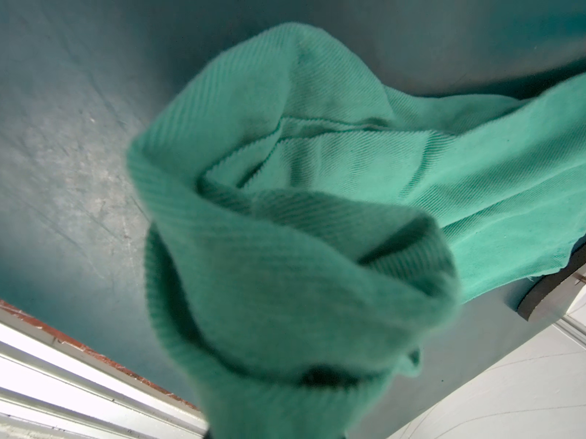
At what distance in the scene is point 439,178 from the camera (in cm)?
16.9

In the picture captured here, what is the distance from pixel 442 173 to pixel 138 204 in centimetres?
18.3

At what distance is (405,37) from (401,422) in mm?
692

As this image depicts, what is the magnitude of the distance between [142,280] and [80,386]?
0.330ft

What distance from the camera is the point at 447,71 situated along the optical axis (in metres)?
0.15

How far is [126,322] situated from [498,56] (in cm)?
28.5

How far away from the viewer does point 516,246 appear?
258 millimetres

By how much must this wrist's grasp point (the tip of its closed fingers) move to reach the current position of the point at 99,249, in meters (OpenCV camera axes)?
(-0.097, -0.034, 0.029)

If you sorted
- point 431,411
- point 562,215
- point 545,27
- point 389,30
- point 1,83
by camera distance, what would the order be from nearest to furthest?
point 1,83, point 389,30, point 545,27, point 562,215, point 431,411

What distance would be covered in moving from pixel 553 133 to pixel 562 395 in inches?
29.75

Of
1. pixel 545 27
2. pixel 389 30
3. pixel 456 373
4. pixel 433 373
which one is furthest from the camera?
pixel 456 373

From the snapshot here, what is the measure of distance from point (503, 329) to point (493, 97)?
46.7 cm

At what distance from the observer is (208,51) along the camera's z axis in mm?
103

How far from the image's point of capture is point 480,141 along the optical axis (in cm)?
16.5

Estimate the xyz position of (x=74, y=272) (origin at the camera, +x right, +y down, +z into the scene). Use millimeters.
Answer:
(-118, 27, 125)

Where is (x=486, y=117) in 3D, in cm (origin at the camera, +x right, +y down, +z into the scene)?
(12.7, -6.3, 16.9)

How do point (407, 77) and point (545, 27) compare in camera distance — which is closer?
point (407, 77)

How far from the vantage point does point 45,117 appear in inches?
3.60

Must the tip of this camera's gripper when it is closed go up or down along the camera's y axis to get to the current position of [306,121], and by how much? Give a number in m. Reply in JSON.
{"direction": "up", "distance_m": 0.094}

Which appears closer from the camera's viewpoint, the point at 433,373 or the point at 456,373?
the point at 433,373

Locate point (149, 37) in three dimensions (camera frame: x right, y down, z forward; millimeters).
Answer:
(-57, -68, 93)

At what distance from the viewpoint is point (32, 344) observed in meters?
0.14

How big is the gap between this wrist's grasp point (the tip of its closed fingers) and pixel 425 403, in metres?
0.62

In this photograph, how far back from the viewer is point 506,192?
18.8 cm

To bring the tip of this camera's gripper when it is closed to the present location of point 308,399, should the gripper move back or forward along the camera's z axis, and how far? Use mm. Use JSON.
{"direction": "back", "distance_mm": 38}

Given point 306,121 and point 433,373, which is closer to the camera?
point 306,121

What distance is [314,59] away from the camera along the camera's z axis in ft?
0.36
